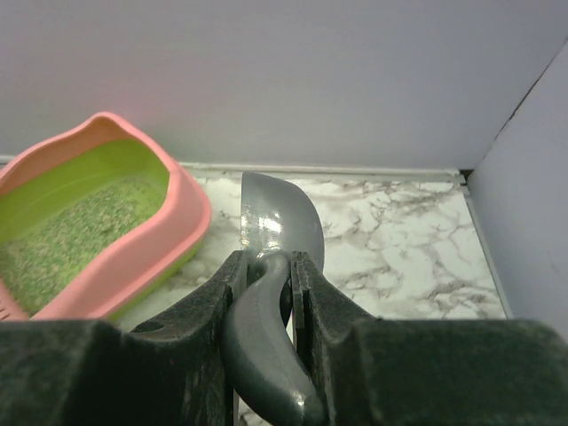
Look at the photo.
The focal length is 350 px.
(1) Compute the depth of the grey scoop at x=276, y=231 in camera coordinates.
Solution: Roughly 6.2 in from the viewpoint.
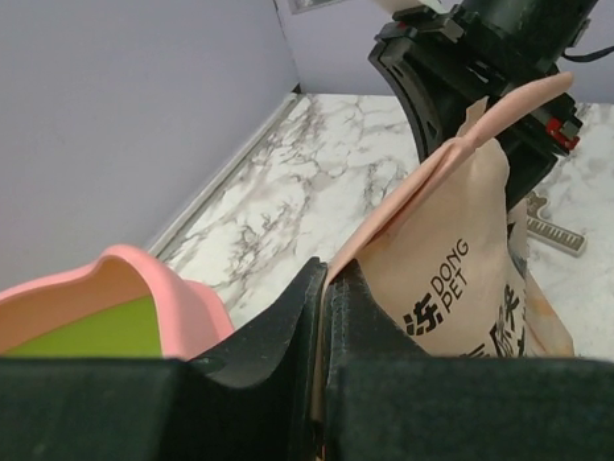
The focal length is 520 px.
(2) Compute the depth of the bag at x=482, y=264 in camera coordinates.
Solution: Roughly 7.7 in from the viewpoint.
